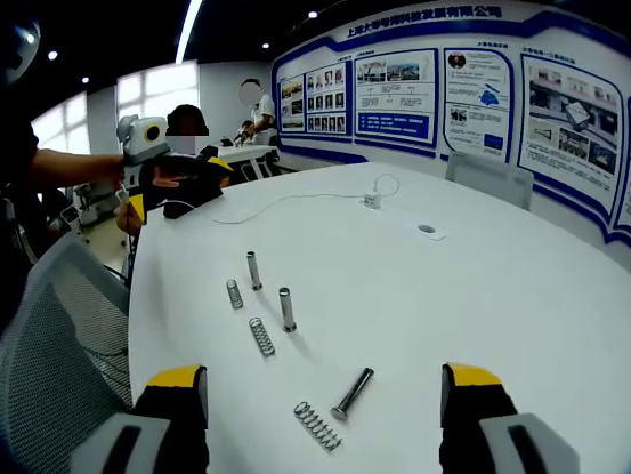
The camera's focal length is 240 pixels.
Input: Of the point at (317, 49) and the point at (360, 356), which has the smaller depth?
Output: The point at (360, 356).
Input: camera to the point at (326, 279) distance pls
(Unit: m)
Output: ~0.35 metres.
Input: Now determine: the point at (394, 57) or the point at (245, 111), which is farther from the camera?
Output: The point at (245, 111).
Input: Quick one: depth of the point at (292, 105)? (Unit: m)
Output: ~3.85 metres.
